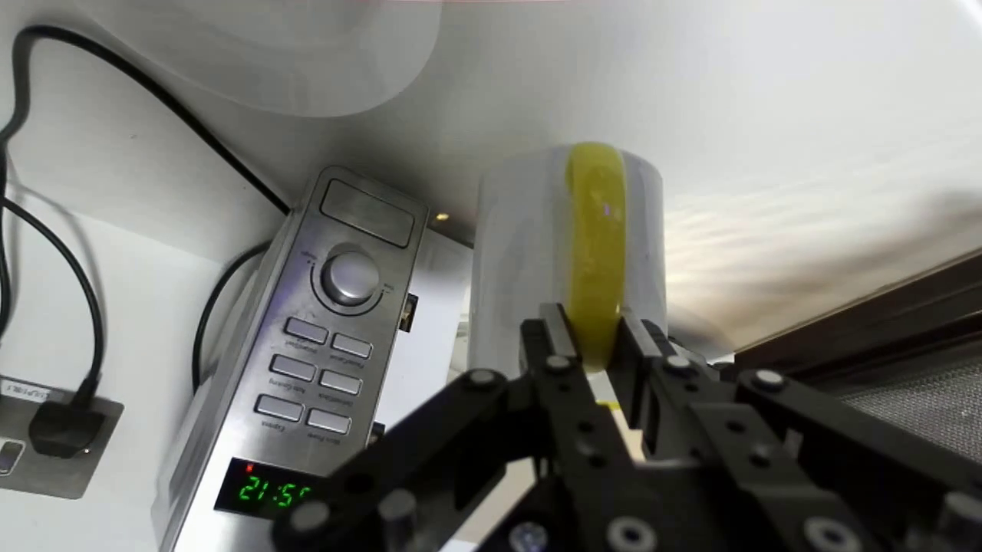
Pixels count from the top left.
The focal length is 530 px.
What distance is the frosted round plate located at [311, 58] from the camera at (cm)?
27.1
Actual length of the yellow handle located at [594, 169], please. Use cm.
7.2
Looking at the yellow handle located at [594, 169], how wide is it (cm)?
1.5
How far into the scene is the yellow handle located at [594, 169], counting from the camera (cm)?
16.1
